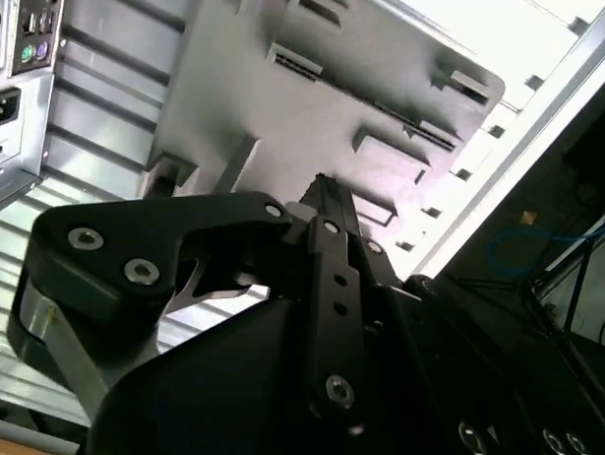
What's the distance from my viewpoint to pixel x=460, y=425?
Options: 3.5 centimetres | 6.9 centimetres | 13.7 centimetres | 1.8 centimetres
6.9 centimetres

Estimate how far from the lens pixel x=64, y=87 is.
Options: 6.3 centimetres | 29.0 centimetres | 2.9 centimetres | 13.5 centimetres
29.0 centimetres

Which is at less depth: pixel x=338, y=192 or pixel x=179, y=195?
Options: pixel x=338, y=192 | pixel x=179, y=195
pixel x=338, y=192

Need the closer of pixel x=314, y=290 and pixel x=462, y=315 to the camera.
Options: pixel x=314, y=290 | pixel x=462, y=315
pixel x=314, y=290

